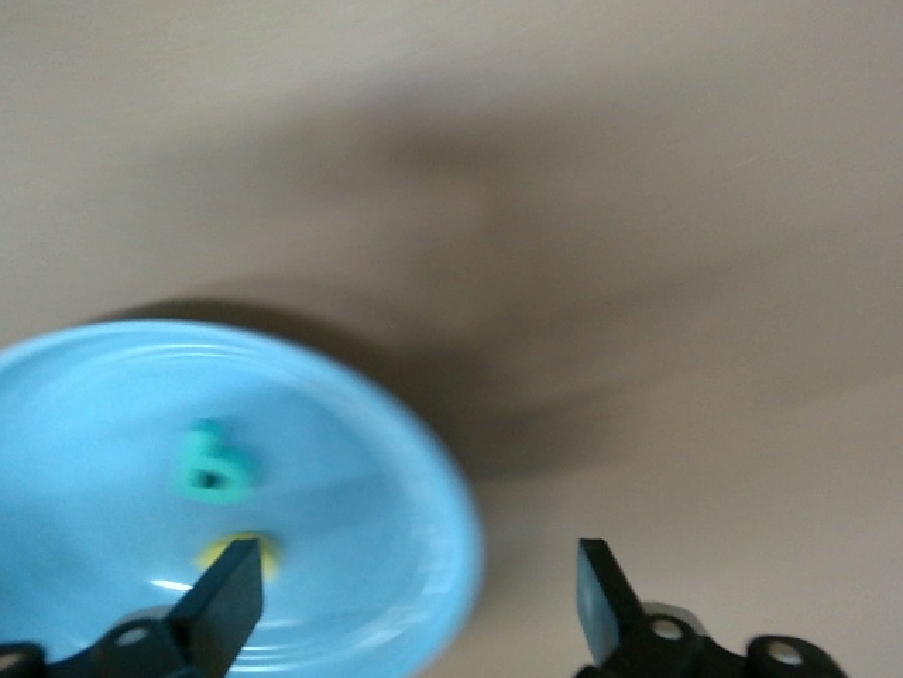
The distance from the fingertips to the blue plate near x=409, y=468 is 40 millimeters.
